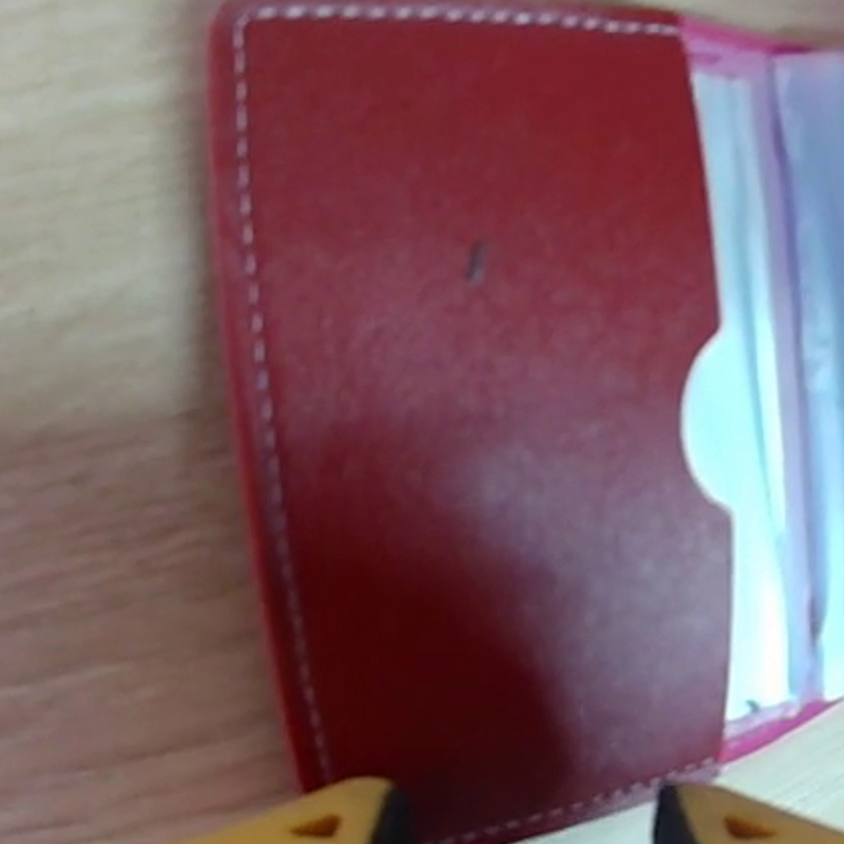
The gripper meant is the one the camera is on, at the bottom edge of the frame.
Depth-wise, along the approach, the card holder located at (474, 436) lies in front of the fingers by 1 in.
